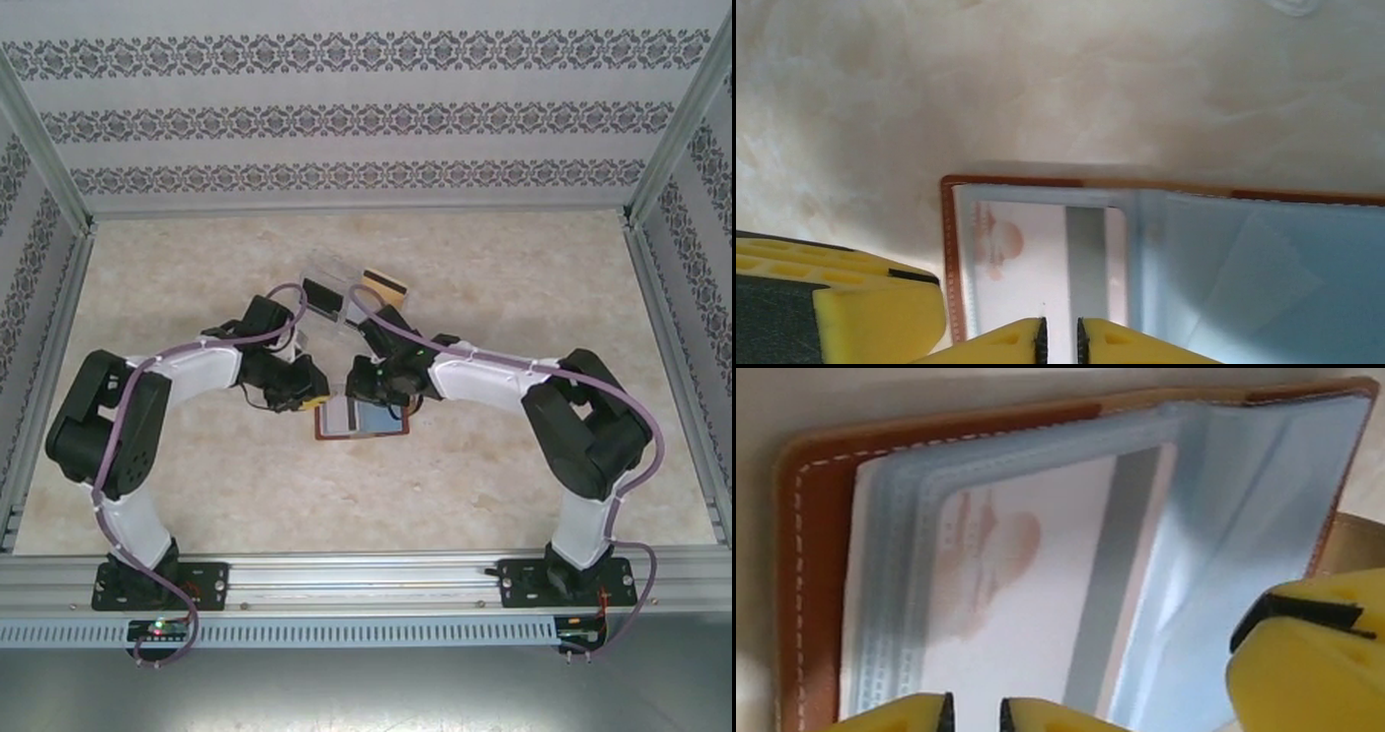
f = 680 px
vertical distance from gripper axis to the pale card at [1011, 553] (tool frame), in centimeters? Nudge it 1.0 cm up.
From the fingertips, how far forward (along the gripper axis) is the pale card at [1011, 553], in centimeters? 2.9 cm along the approach axis.
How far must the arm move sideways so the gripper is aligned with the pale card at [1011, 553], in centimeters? Best guess: 0.5 cm right.
